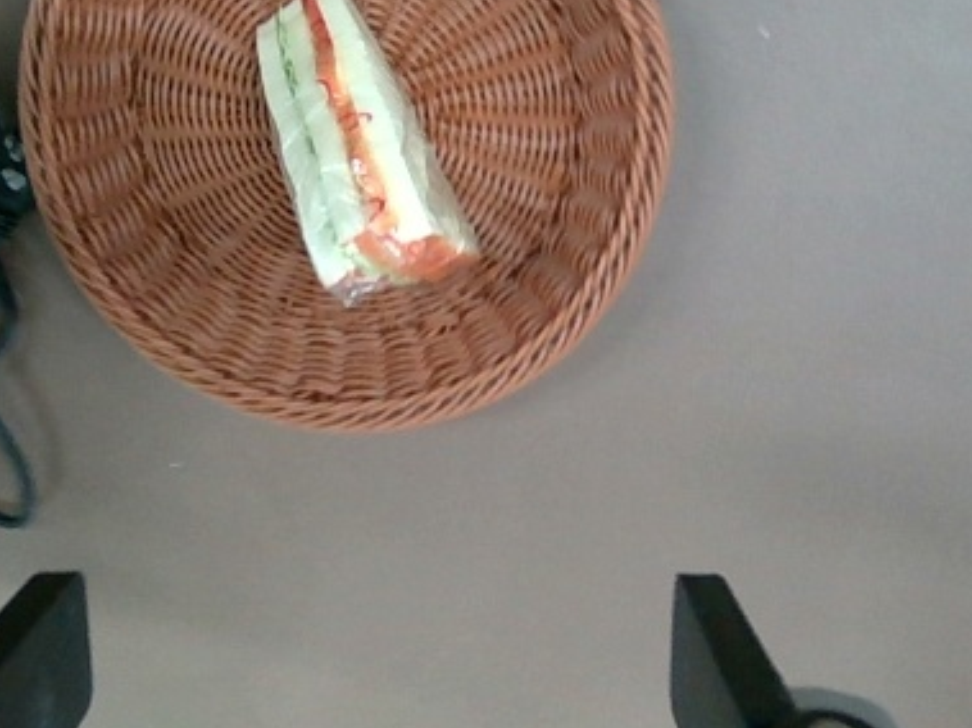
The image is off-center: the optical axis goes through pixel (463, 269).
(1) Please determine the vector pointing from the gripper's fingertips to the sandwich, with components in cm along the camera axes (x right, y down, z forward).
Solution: [-3.0, -10.4, 23.6]
